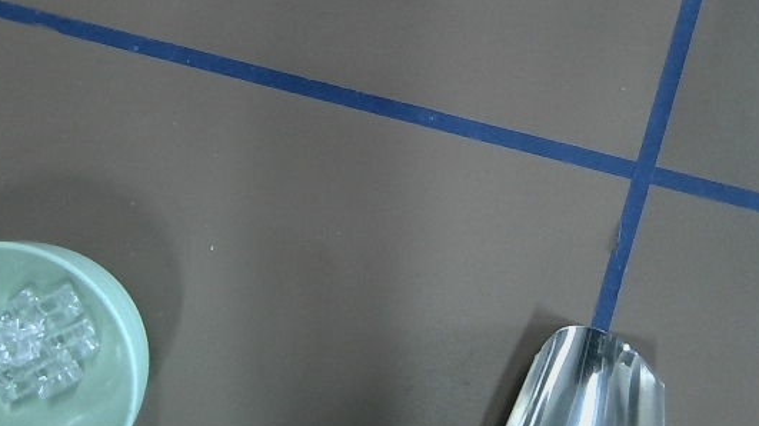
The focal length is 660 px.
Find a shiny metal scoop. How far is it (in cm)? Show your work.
Location: (586, 420)
Endpoints: (515, 402), (662, 402)
Span in pixels = 662 - 515 = 147 px
True span ≈ 7.8 cm
Depth = focal length · true span / span in pixels = 660 · 7.8 / 147 = 35.0 cm
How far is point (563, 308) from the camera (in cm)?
36.4
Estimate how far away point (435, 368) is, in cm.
36.9
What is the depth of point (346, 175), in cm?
36.7
